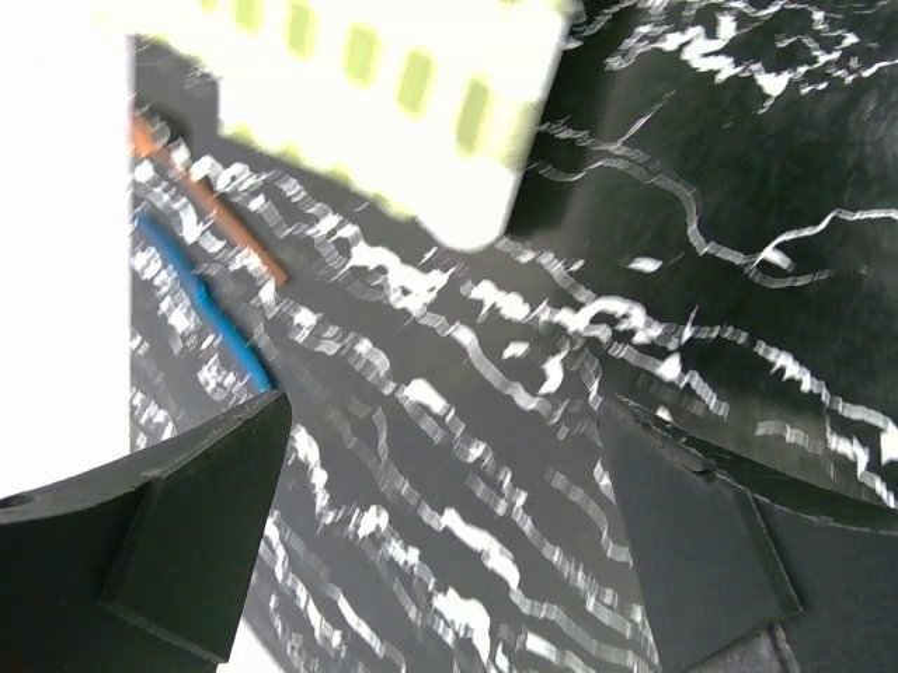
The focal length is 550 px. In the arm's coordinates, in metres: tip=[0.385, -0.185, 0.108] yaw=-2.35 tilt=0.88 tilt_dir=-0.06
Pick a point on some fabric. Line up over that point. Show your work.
Fabric: pixel (410, 98)
Going straight down, the gripper lands at: (591, 347)
Offset right in the picture ~ -0.083 m
Offset up in the picture ~ 0.100 m
Picture right, in the arm's axes = (cos(yaw), sin(yaw)) = (cos(-2.35), sin(-2.35)) = (-0.703, -0.711)
Picture up, in the arm's axes = (-sin(yaw), cos(yaw)) = (0.711, -0.703)
Move = offset right * picture right + offset up * picture up = -0.083 * (-0.703, -0.711) + 0.100 * (0.711, -0.703) = (0.129, -0.011) m
New position = tip + move = (0.385, -0.185) + (0.129, -0.011) = (0.514, -0.196) m
Length of the move = sqrt(0.129**2 + (-0.011)**2) = 0.129 m
Lined up to begin with (within 0.02 m)? 0.129 >= 0.02, so no
